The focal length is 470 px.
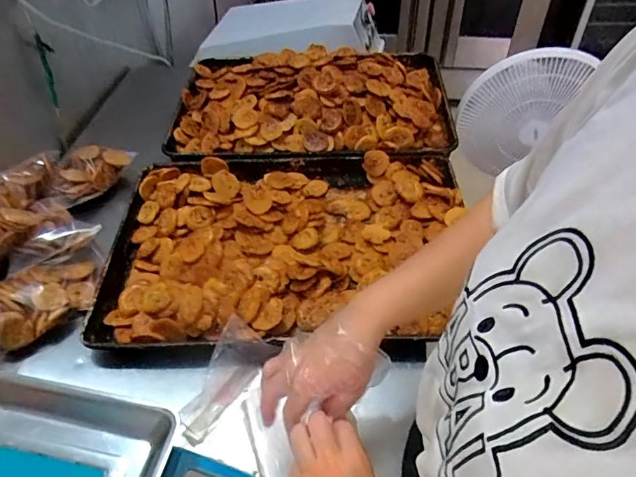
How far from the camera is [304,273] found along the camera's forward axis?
2.403ft

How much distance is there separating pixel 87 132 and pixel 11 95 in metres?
0.221

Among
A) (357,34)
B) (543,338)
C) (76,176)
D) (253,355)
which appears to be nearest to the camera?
(543,338)

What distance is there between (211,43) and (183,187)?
713 mm

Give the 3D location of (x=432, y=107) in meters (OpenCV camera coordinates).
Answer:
(0.264, -0.302, 1.074)

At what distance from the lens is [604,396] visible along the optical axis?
0.653 feet

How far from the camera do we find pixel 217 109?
1.005 metres

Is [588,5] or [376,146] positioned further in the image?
[588,5]

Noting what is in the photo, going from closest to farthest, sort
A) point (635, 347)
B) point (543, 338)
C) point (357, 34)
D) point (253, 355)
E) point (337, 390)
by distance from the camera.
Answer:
point (635, 347) < point (543, 338) < point (337, 390) < point (253, 355) < point (357, 34)

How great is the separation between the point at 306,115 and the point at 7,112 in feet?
2.208

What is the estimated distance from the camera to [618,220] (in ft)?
0.757

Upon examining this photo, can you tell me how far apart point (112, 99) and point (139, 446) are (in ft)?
3.339

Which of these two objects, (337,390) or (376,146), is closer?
(337,390)

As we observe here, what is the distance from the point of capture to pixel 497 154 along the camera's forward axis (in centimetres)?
110.1

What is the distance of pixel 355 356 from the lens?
45.2 centimetres

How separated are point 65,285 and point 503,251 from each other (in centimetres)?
70.0

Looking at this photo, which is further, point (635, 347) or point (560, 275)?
point (560, 275)

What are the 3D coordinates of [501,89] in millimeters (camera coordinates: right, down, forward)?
(404, -328, 1030)

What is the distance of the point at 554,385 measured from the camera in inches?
8.84

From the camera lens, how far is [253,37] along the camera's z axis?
139.0 cm

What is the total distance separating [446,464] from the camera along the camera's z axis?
10.89 inches

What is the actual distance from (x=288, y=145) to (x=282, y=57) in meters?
0.253

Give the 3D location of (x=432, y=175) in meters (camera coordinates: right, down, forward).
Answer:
(0.222, -0.123, 0.905)
